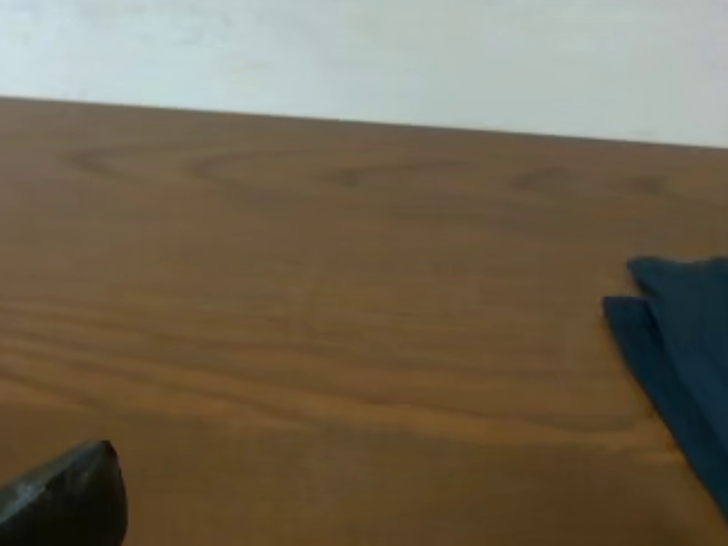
Measured from the camera, the closer of pixel (713,203) and pixel (439,446) is pixel (439,446).
In camera coordinates, pixel (556,513) has a depth of 28.7 cm.
As the crow flies, pixel (70,156) to pixel (153,30) is 12.5 cm.
The offset in depth of pixel (70,156) relative to pixel (243,457) is 24.5 cm.
In camera coordinates, pixel (153,30) has a depth of 60.7 cm.
The depth at pixel (106,277) is 43.5 cm.
In the real scene, pixel (439,446) and pixel (243,457) are separated by 8.2 cm, point to point.
